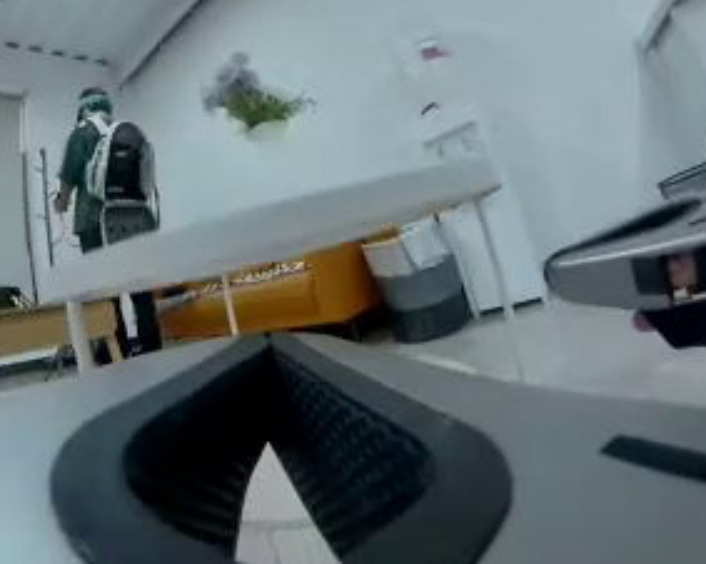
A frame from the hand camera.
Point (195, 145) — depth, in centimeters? Approx. 273.0cm
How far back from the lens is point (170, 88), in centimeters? Approx. 277.2cm
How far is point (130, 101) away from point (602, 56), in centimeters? Approx. 400.4cm
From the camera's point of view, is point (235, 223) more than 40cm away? Nope
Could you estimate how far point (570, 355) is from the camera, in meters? Approx. 0.953m
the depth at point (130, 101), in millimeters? Approx. 3162mm
